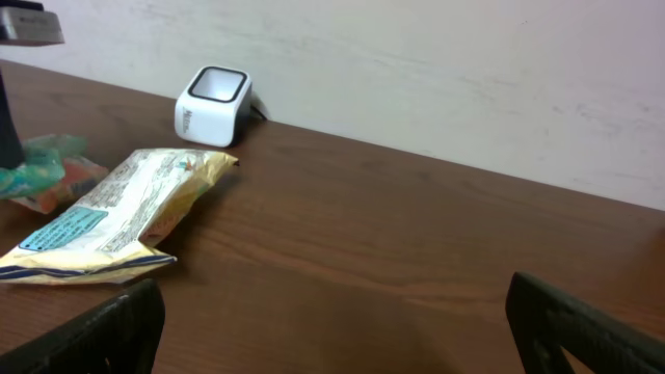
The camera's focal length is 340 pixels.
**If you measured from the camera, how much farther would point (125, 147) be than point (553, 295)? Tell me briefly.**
Roughly 383 millimeters.

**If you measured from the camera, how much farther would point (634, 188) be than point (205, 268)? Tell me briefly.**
Roughly 280 millimeters.

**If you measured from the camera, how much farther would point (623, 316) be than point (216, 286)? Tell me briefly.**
Roughly 56 millimeters.

